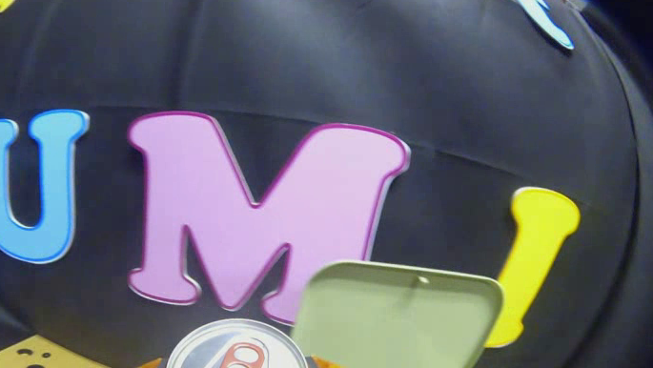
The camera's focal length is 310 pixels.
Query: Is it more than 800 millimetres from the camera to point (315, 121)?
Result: no
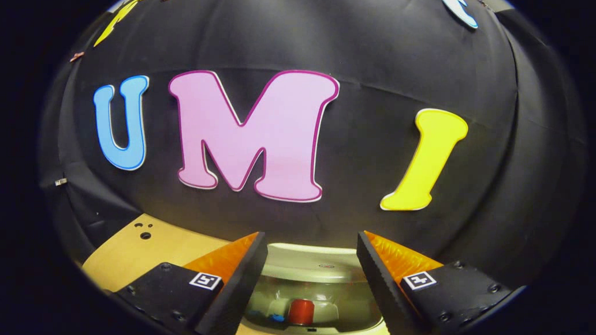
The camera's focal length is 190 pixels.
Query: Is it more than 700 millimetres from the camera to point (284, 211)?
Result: no
